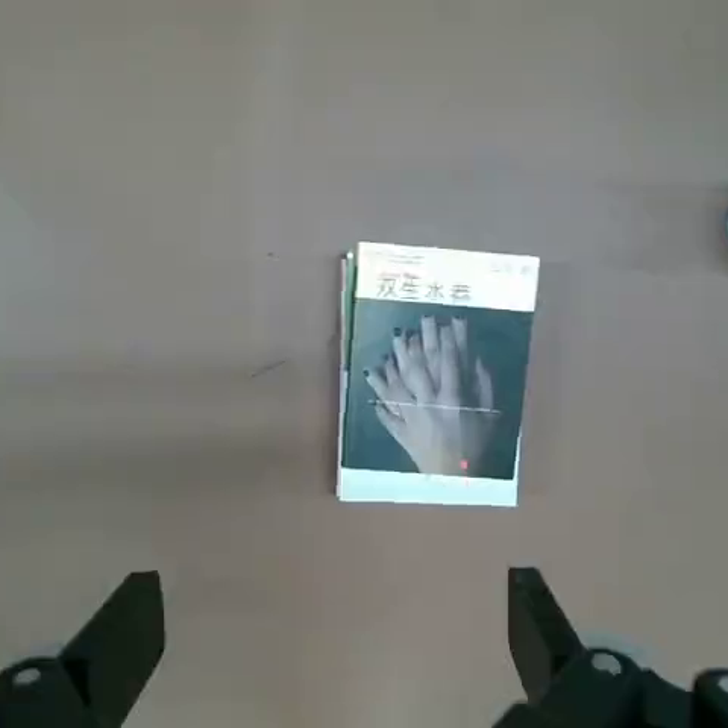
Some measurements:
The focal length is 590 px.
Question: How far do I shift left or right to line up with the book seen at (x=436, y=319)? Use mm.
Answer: Roughly 65 millimetres right for the book seen at (x=436, y=319).

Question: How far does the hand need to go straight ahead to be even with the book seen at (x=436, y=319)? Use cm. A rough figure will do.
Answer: About 39 centimetres, forward only.

